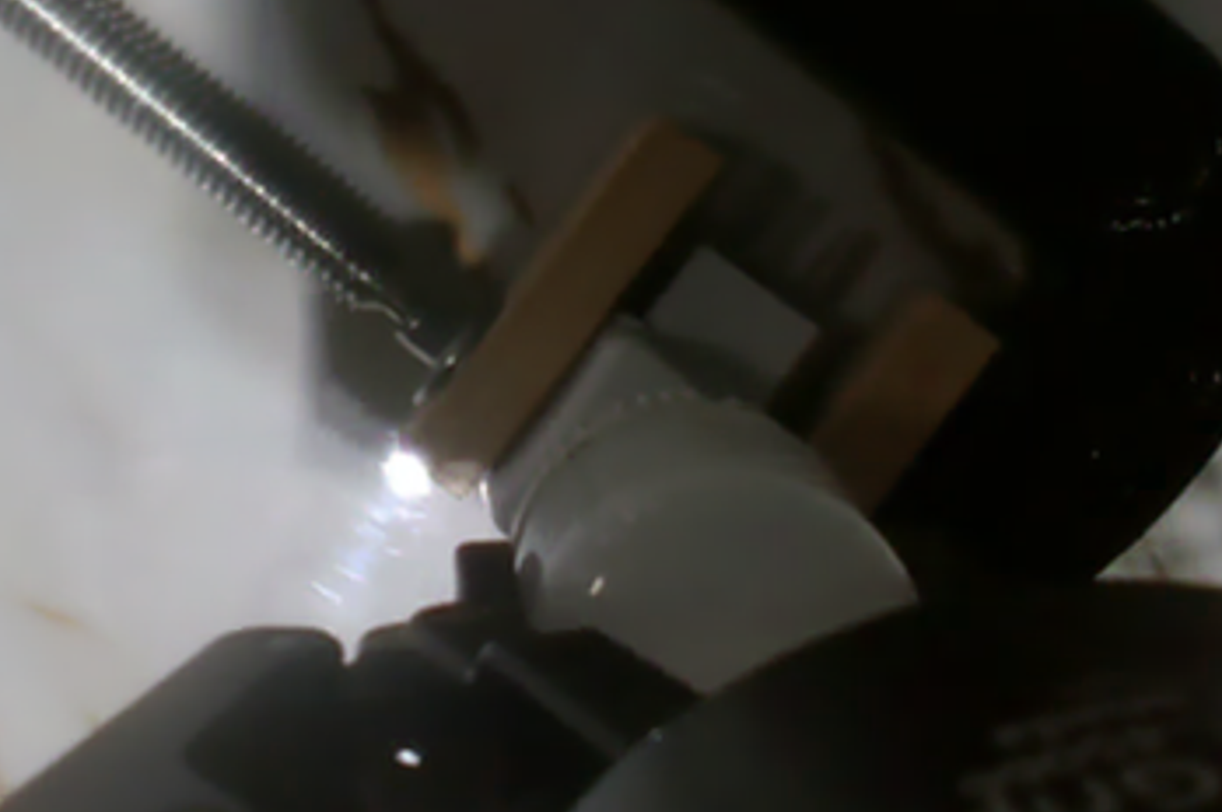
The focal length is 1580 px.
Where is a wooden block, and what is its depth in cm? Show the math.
Position in the image: (663, 173)
Edge pixels: (434, 469), (685, 137)
Span in the image = √((685 − 434)² + (469 − 137)²) = 416 px
Real span ≈ 7.3 cm
Distance = focal length × real span / span in the image = 1580 × 7.3 / 416 = 27.7 cm
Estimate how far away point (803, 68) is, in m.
0.30
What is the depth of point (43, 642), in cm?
30.3
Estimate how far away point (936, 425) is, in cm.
27.4
